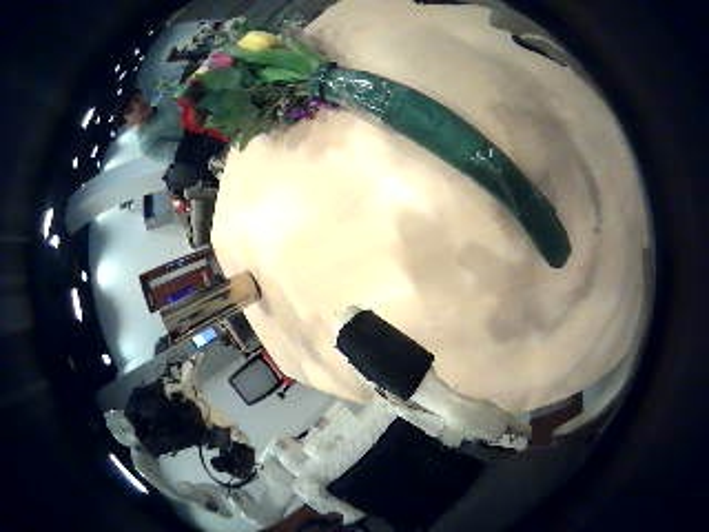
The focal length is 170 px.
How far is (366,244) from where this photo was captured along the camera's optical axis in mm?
208

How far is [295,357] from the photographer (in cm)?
48.7

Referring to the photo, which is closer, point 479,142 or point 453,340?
point 479,142

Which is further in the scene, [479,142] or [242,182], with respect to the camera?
[242,182]

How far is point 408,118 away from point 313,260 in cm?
23.0

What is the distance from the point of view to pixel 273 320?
476 millimetres

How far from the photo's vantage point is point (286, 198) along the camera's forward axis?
263 mm

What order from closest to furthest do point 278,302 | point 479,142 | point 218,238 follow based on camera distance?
point 479,142 < point 278,302 < point 218,238

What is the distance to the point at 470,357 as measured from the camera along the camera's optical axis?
17.0 cm

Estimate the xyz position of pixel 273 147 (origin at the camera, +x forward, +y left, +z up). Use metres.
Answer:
(0.244, 0.133, 0.202)

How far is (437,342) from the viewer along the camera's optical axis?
19.2 centimetres

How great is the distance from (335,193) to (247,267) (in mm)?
400

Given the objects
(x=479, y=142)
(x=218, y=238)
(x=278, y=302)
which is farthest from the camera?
(x=218, y=238)

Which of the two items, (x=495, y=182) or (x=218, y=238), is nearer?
(x=495, y=182)

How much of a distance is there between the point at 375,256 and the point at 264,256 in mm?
284

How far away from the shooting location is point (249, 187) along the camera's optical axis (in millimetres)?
325

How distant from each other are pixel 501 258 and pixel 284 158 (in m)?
0.322

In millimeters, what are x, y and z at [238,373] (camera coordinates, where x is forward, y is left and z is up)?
(1403, 1218, -1227)

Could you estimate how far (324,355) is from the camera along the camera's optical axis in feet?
1.203

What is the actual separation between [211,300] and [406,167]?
1.613 ft

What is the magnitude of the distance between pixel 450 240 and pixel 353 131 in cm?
16.3

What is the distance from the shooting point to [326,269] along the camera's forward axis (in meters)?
0.262

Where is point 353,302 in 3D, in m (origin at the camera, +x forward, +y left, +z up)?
(0.254, -0.006, -0.063)
